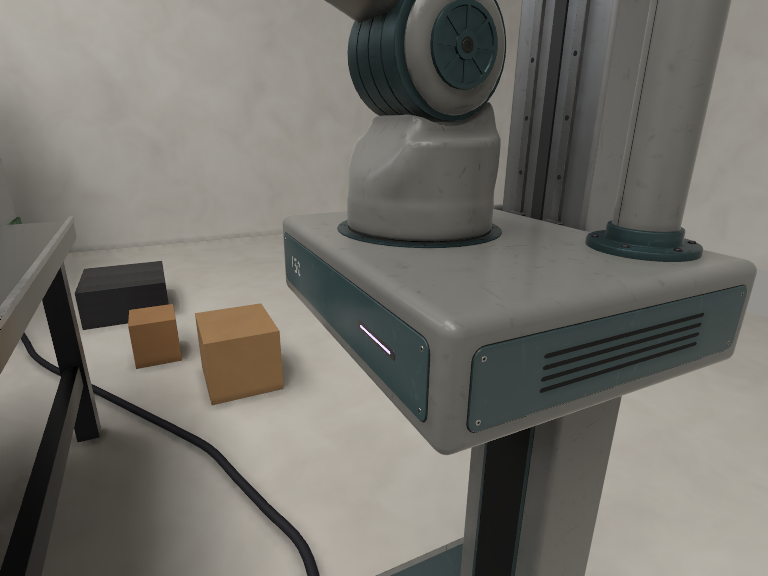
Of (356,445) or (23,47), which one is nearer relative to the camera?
(356,445)

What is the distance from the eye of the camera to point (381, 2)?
0.360 meters

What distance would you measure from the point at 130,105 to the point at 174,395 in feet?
10.271

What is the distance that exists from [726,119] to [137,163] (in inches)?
200.45

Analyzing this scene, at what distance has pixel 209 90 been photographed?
4219mm

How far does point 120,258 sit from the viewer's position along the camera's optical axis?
3961 millimetres

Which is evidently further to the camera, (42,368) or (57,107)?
(57,107)

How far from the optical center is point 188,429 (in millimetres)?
1758

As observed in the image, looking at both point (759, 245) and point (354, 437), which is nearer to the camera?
point (354, 437)

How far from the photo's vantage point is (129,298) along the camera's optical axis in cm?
264.2

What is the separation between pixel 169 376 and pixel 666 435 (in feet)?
6.839

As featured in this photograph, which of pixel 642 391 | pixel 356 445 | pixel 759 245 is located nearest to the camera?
pixel 356 445

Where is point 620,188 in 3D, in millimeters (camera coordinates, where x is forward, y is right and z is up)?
(391, 199, 84)

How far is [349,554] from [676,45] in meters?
1.317

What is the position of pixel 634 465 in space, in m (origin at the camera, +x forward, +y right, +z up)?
(1.595, 0.860, -0.609)

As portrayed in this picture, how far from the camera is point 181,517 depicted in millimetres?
1365

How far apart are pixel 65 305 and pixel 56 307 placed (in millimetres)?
26

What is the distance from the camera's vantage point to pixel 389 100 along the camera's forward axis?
0.410 metres

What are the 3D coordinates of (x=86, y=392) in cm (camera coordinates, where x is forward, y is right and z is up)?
(164.0, -105.0, -36.9)

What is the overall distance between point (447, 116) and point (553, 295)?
0.196 m

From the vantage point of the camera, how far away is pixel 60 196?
3.964 meters

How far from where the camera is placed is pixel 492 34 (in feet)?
1.251

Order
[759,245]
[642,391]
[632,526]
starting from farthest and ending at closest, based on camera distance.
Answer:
[759,245] > [642,391] > [632,526]
